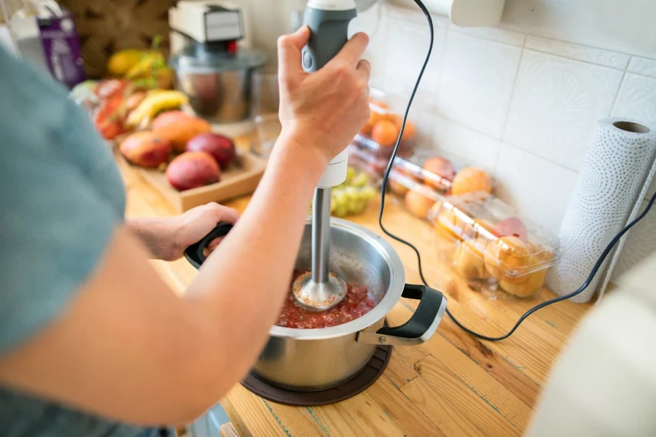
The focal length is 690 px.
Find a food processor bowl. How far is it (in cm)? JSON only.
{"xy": [217, 83], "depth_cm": 150.4}
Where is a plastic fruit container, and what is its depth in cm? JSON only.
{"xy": [493, 245], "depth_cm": 106.7}
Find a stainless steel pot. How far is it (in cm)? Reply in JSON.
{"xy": [357, 334], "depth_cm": 86.9}
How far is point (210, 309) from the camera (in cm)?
64.3
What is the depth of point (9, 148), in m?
0.565
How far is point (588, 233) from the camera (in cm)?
102.9
